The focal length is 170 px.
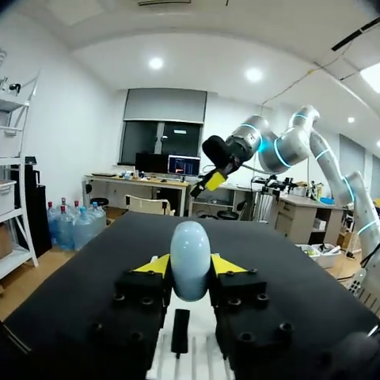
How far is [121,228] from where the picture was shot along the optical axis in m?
0.535

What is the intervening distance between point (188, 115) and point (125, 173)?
1524 mm

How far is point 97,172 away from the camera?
2641 mm

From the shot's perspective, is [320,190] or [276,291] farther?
[320,190]

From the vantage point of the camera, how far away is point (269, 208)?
7.245 feet

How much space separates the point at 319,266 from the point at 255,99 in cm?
311.9

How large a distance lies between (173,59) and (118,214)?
253.0cm

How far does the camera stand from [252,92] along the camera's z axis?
2393mm

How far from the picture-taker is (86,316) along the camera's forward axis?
0.532 feet

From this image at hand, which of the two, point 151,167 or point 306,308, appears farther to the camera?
point 151,167

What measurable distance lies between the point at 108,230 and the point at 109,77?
2846mm

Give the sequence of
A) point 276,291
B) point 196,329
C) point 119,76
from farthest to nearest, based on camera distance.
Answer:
point 119,76 > point 276,291 > point 196,329

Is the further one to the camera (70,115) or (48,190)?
(70,115)

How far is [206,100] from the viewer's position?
2.764 metres

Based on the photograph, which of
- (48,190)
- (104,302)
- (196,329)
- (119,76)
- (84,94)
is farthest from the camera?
(119,76)

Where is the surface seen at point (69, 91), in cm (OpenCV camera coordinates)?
(-162.5, -134.3, 150.7)

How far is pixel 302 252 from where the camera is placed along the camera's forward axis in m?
0.433

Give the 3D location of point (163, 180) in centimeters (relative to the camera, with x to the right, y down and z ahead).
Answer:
(-38.4, -13.2, 239.5)

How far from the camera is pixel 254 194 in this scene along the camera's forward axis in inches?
97.06

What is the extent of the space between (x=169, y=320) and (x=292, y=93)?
3.046 meters

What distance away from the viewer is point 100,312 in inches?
7.11

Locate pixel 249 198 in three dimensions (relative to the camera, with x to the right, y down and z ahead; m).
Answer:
(0.974, 0.133, 2.597)

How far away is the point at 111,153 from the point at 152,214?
8.679ft
